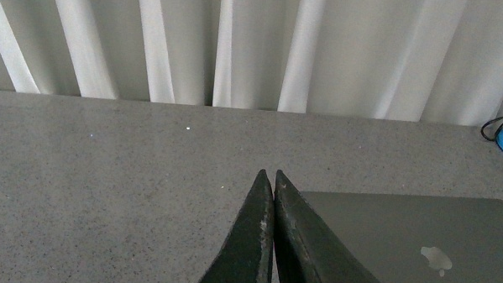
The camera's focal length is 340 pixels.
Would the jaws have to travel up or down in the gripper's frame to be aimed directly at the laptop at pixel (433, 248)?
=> down
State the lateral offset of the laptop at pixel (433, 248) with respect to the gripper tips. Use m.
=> right 0.234 metres
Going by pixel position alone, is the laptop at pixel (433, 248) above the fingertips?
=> no
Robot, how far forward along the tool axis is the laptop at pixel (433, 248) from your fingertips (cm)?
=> about 19.0 centimetres
